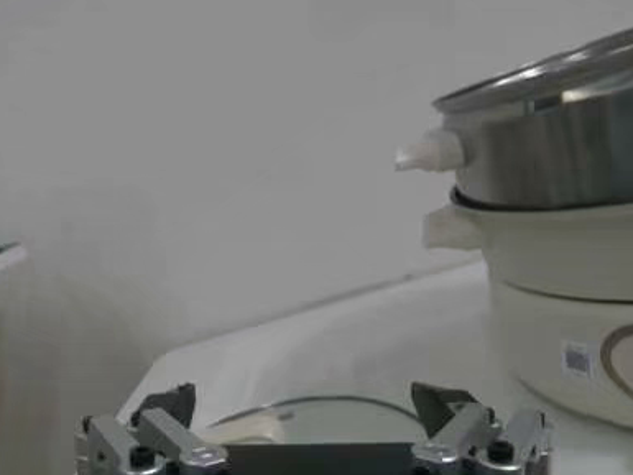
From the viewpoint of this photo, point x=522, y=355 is 382 mm away.
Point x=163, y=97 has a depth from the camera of 704 mm.
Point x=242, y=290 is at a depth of 754 mm.
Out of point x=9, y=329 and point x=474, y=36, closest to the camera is point x=474, y=36.
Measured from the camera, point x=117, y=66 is 699 mm away.
